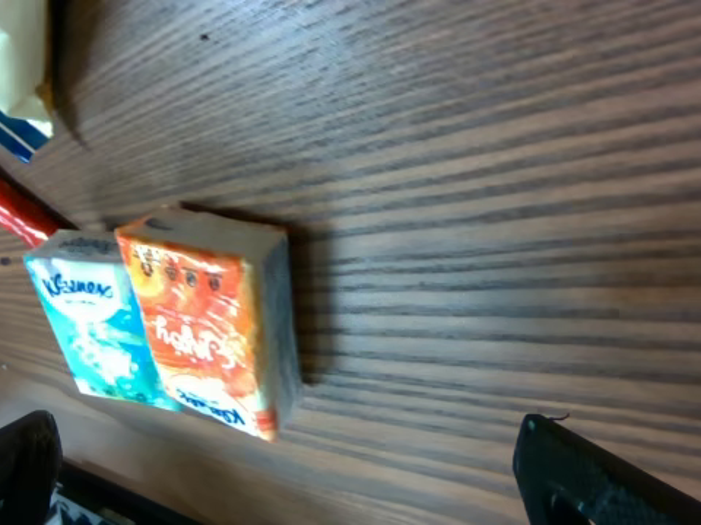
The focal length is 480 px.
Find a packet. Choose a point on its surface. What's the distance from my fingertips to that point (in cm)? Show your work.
Where the fingertips would meet: at (286, 435), depth ≈ 9.5 cm
Packet: at (206, 261), depth ≈ 13.0 cm
Forward = object depth − fingertip depth = 13.0 − 9.5 = 3.5 cm
Right of the fingertips ≈ -2.2 cm
Down from the fingertips ≈ -3.5 cm
Distance = √(forward² + right² + down²) = √(3.5² + (-2.2)² + (-3.5)²) = 5.4 cm
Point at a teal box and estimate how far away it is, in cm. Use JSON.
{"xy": [76, 269], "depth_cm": 16.8}
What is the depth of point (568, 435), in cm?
8.0
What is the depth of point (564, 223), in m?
0.100
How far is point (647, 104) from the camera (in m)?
0.082
